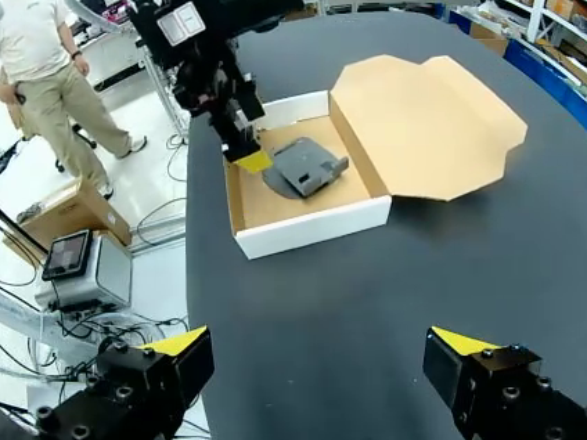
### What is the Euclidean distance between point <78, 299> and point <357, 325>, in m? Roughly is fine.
Roughly 1.12m.

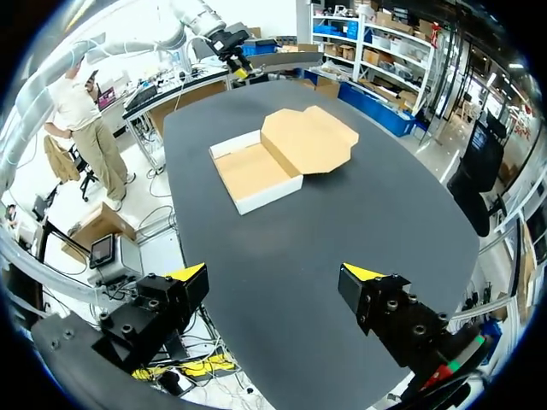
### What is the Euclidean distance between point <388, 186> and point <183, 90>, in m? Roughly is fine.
Roughly 1.50m.

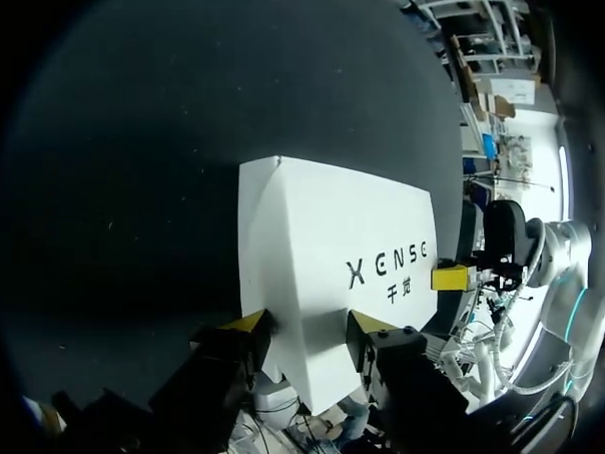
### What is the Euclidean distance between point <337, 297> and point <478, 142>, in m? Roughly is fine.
Roughly 1.91m.

